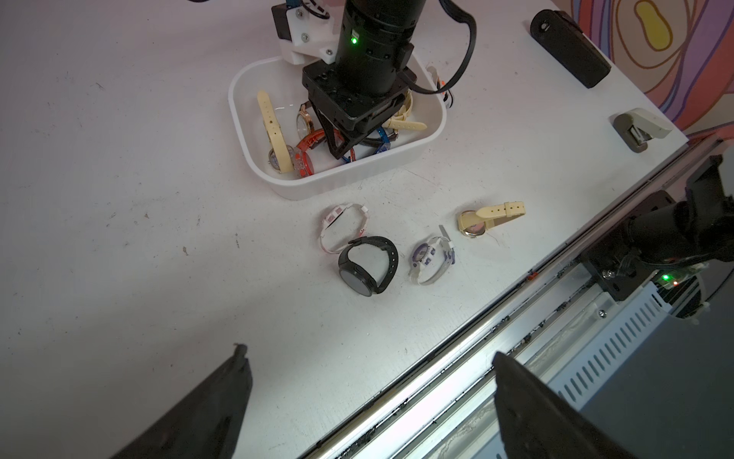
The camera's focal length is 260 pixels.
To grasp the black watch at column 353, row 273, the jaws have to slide left.
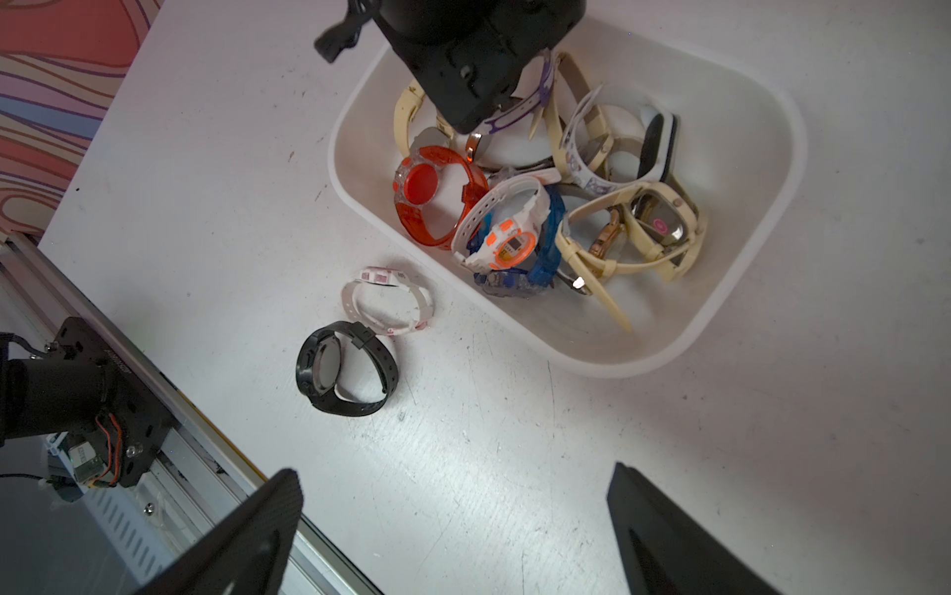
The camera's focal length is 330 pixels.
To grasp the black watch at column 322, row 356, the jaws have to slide left.
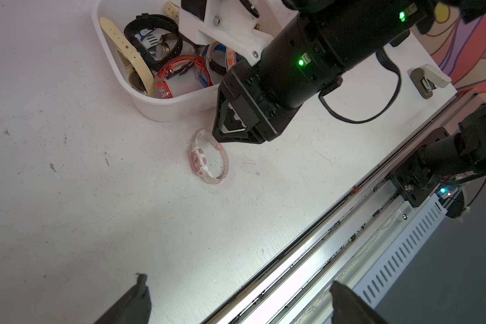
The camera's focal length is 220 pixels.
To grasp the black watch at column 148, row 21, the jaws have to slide left.
